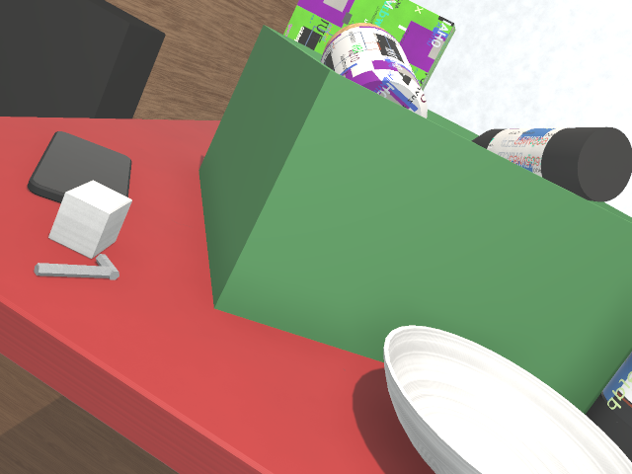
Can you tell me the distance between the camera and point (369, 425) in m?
0.36

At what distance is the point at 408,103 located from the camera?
0.46 m

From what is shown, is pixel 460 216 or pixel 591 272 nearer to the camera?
pixel 460 216

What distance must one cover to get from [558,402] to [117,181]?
15.01 inches

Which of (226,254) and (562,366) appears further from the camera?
(562,366)

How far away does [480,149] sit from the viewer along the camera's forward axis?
1.289 ft

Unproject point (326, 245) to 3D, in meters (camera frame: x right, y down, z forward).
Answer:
(0.007, 0.006, 0.398)

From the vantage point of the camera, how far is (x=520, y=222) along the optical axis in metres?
0.42

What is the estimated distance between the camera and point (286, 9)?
3658 millimetres

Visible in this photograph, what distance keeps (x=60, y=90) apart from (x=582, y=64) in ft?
7.62

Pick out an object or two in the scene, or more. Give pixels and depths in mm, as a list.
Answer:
- block [90,218]: 373 mm
- bottle [568,157]: 483 mm

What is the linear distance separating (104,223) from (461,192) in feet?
0.76

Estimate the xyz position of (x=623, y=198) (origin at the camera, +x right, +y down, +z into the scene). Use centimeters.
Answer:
(140.7, -17.4, 276.1)

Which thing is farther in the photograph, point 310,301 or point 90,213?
point 310,301

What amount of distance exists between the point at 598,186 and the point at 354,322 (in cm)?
23.3

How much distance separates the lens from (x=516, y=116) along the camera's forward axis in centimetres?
305.4

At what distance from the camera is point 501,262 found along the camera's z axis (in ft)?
1.42

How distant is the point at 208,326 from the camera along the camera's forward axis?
37.6cm
